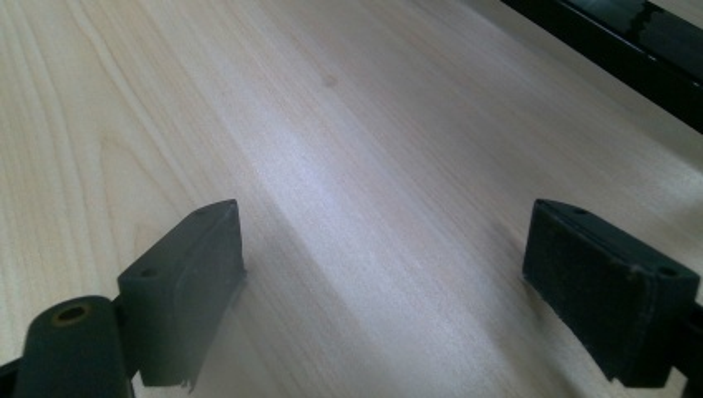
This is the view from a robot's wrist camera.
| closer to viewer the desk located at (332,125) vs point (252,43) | The desk located at (332,125) |
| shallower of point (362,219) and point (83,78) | Point (362,219) |
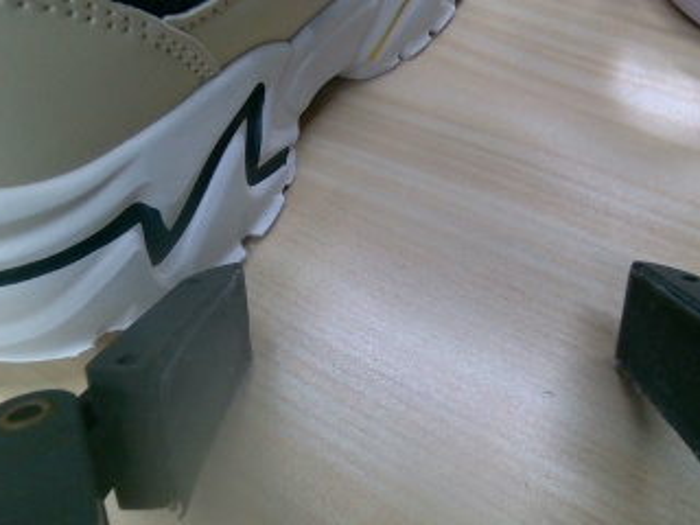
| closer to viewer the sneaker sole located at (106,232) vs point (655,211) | The sneaker sole located at (106,232) |
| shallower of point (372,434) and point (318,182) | Point (372,434) |
